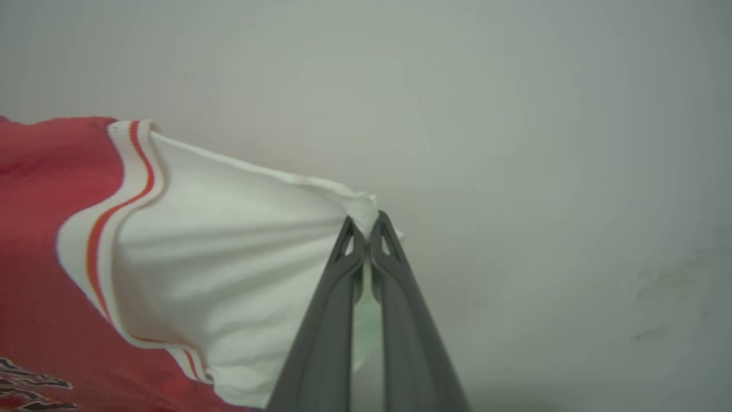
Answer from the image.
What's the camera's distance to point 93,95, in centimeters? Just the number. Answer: 19.2
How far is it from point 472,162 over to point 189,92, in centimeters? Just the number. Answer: 21.2
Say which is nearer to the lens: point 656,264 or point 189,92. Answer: point 189,92
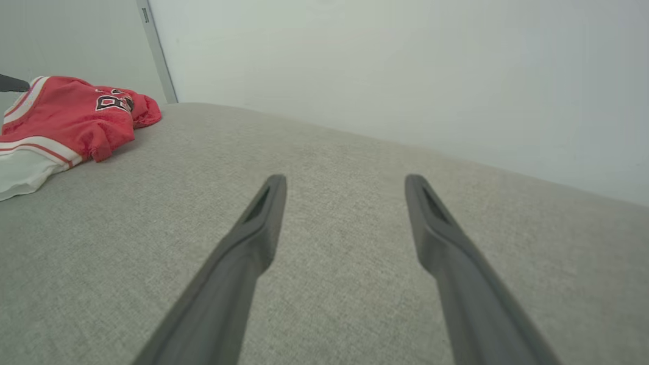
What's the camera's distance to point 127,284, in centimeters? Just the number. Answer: 19.2
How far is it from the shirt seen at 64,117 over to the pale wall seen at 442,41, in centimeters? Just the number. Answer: 50.6
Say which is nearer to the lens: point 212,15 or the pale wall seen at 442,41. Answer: pale wall seen at 442,41
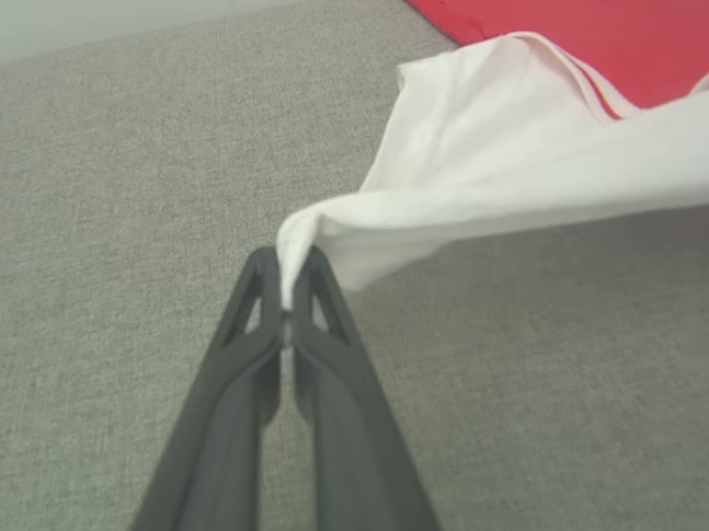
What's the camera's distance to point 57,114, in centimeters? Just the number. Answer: 26.3
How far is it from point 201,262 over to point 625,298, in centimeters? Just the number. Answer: 13.9
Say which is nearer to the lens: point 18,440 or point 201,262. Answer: point 18,440
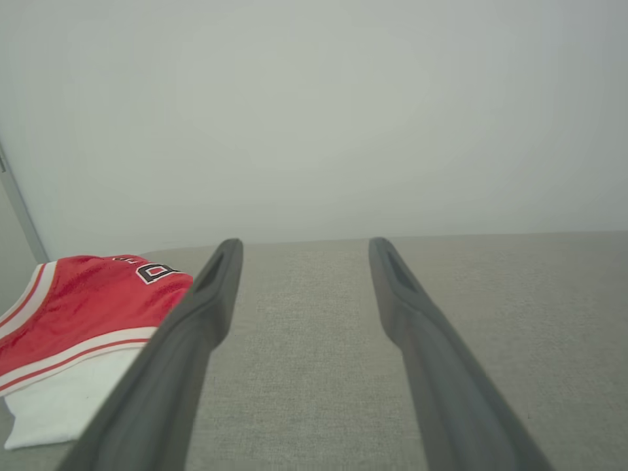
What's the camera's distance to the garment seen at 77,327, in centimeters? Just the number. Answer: 30.6
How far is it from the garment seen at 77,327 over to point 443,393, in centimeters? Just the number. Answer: 36.0
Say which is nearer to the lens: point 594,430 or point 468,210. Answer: point 594,430
